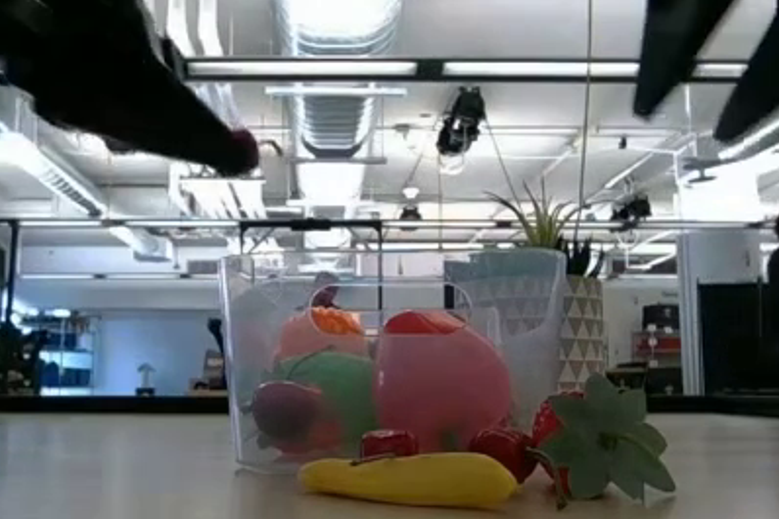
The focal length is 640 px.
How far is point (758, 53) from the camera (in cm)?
27.3
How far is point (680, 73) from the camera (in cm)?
25.0
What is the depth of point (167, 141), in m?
0.28
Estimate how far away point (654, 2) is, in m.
0.25
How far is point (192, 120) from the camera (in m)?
0.28
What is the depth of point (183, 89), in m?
0.27
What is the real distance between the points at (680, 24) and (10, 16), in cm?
25.0
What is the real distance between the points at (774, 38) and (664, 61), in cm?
5.9
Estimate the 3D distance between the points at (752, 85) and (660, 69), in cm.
5.1
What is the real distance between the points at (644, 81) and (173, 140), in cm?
20.0
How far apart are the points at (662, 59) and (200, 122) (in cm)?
19.0
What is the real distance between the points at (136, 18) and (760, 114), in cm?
26.2
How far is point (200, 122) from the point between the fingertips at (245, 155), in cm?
2.6
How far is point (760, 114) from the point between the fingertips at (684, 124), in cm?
2.9
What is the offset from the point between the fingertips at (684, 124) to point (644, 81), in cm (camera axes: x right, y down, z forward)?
-2.3, -1.4, -1.1
